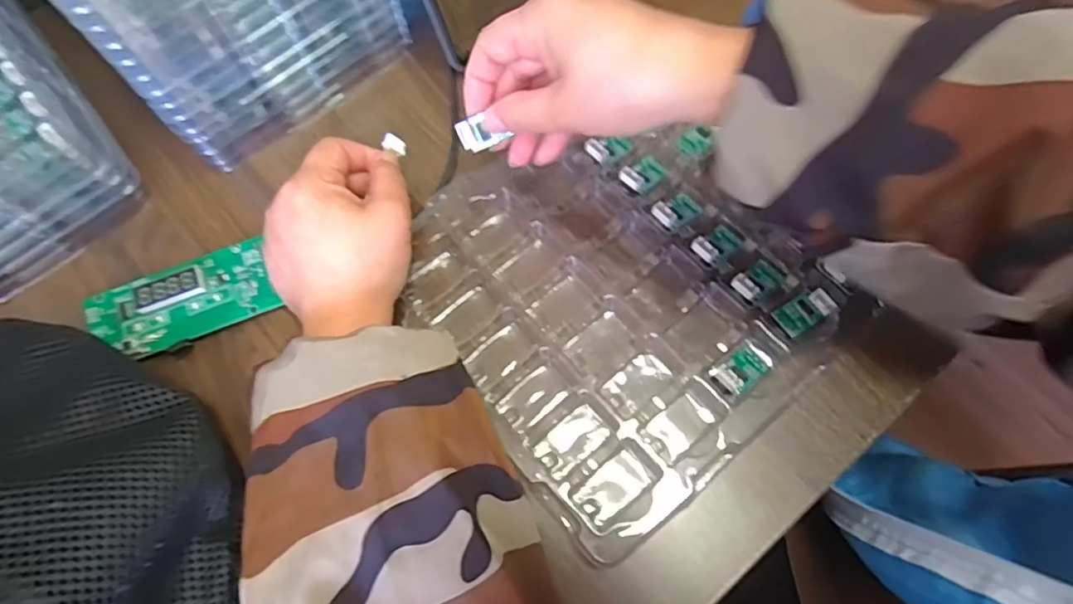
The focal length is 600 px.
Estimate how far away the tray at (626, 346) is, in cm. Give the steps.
Endpoints: (452, 178), (705, 485)
True span ≈ 22.0 cm
Span in pixels = √((705 − 452)² + (485 − 178)²) = 398 px
Distance from the camera = focal length × true span / span in pixels = 600 × 22.0 / 398 = 33.2 cm
